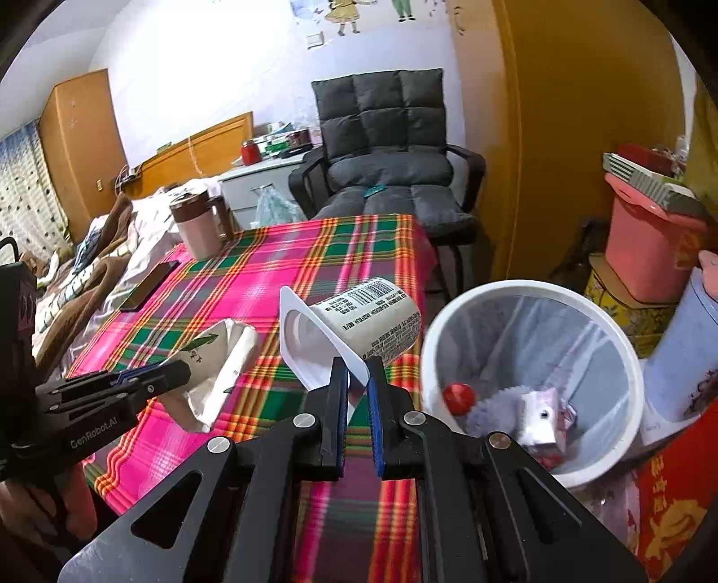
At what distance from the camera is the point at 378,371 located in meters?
0.105

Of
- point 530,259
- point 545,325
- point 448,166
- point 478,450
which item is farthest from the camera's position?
point 448,166

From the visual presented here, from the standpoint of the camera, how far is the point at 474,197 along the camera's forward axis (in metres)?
0.726

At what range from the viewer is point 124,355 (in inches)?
12.14

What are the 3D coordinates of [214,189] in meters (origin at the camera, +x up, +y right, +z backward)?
(0.473, -0.599, -1.040)

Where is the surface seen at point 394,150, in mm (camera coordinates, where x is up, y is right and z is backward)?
(485, 140, -812)

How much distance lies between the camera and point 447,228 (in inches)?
23.80

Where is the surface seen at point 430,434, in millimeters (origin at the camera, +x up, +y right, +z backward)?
(-39, 22, -70)

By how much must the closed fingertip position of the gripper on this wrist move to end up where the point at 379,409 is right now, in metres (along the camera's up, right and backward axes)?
(0.000, 0.008, 0.045)

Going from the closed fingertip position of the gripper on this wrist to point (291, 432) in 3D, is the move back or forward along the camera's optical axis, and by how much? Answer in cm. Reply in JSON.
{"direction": "back", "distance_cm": 5.7}

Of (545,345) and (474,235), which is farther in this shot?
(474,235)

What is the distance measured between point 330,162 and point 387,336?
0.898 meters

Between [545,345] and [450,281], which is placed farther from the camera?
[450,281]

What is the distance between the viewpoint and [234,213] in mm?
1069

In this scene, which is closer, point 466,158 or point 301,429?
point 301,429

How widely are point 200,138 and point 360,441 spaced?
1734 millimetres

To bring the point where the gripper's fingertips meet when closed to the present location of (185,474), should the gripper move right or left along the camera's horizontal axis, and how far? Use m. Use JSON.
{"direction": "left", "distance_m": 0.044}

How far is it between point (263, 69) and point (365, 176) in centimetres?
96.7

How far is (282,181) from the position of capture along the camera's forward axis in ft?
3.059

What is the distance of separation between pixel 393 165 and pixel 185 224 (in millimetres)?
631

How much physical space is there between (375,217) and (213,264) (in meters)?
0.317

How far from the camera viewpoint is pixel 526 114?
1.173 feet

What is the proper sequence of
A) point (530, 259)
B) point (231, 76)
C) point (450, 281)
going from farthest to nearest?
1. point (231, 76)
2. point (450, 281)
3. point (530, 259)

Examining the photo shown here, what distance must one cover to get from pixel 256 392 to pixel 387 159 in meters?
0.801

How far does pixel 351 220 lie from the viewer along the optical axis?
504 millimetres

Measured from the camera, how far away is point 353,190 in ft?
2.666

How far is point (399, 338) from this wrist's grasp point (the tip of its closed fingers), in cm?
3.0
